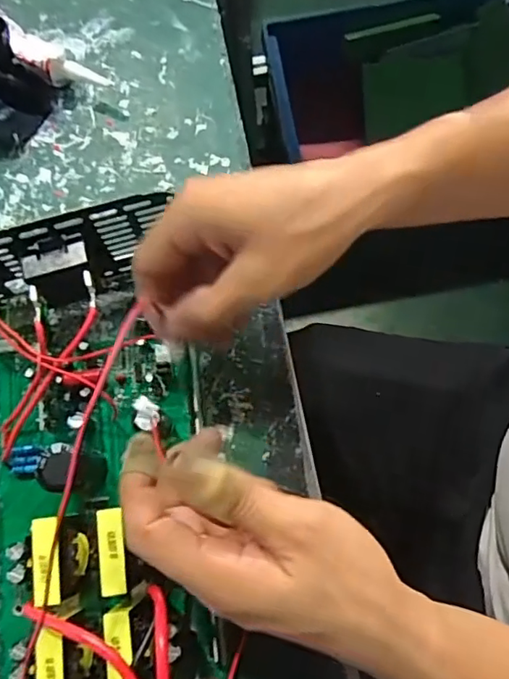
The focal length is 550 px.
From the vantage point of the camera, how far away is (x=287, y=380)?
13.15 inches

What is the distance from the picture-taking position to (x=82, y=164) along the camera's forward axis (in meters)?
0.366

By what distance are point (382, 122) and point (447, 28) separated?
0.578ft

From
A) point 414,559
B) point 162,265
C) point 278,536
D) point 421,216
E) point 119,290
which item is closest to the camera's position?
point 278,536

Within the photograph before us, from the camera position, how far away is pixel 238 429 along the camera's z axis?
1.066 ft

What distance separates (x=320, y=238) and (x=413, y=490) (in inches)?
11.17

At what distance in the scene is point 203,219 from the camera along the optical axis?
0.829 ft

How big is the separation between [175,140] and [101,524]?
244mm

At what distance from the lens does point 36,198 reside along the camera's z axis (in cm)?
36.1

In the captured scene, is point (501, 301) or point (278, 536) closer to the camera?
point (278, 536)

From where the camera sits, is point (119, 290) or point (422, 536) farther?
point (422, 536)

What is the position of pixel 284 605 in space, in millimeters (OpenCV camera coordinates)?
(13, 104, 212)

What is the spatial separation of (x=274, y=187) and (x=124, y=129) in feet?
0.542

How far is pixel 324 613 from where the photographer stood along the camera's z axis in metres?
0.211

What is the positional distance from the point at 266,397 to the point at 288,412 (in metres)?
0.016

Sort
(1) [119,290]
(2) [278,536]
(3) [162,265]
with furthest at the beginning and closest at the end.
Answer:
(1) [119,290] > (3) [162,265] > (2) [278,536]

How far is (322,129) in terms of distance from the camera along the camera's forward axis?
992mm

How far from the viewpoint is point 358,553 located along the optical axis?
223 millimetres

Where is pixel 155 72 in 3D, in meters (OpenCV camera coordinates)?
(-0.066, -0.182, 0.381)

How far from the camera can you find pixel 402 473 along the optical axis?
0.459 metres

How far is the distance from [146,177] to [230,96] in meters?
0.082

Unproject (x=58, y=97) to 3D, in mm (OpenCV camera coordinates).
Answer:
(-130, -161, 376)

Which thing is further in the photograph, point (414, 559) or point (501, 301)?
point (501, 301)
